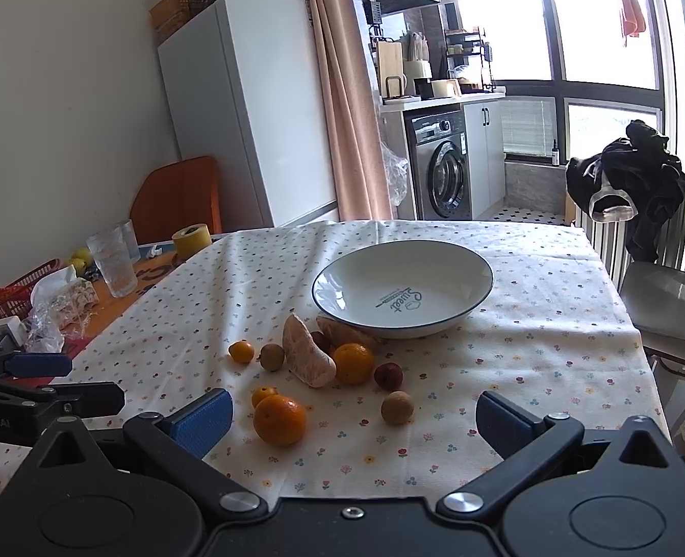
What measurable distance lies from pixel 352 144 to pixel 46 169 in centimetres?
120.9

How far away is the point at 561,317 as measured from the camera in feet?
1.207

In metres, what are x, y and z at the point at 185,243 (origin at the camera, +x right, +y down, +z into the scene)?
(-0.324, -0.076, 0.742)

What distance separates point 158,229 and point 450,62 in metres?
2.488

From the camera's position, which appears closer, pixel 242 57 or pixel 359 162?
pixel 242 57

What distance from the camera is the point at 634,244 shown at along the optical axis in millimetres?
992

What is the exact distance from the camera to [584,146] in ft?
7.527

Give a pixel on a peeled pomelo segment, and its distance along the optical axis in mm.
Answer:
[307, 352], 353 mm

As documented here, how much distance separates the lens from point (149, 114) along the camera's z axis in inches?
53.23

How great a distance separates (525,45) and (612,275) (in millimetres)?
2097

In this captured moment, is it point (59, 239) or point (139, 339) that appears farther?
point (59, 239)

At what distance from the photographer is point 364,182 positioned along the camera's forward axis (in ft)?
4.874

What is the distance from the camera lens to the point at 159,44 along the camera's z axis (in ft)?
4.188

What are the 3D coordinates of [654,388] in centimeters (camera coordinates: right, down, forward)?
(28.0, 9.4, 24.6)

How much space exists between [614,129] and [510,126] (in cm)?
84.6

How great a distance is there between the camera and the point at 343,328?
36.9cm

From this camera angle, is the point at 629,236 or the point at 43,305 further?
the point at 629,236

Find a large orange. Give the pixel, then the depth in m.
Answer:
(280, 419), 0.281 m

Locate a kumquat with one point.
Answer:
(263, 395)

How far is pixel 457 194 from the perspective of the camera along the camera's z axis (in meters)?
2.180

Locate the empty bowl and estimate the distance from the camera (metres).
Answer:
(403, 291), 0.468 metres
